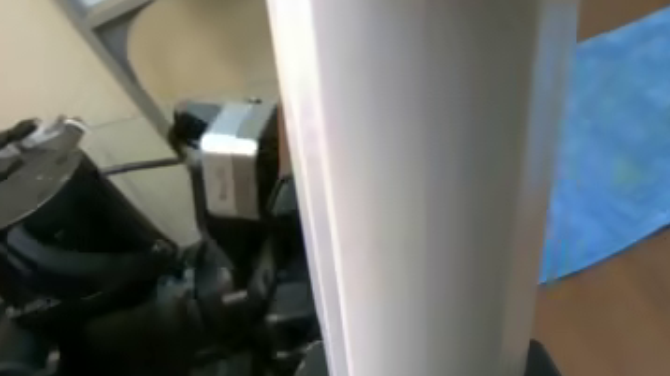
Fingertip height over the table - 12.7 in
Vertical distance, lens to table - 15.9 in
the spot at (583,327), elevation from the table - 0.0 in
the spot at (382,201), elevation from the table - 14.5 in
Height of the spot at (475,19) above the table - 15.0 in
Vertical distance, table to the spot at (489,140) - 14.6 in
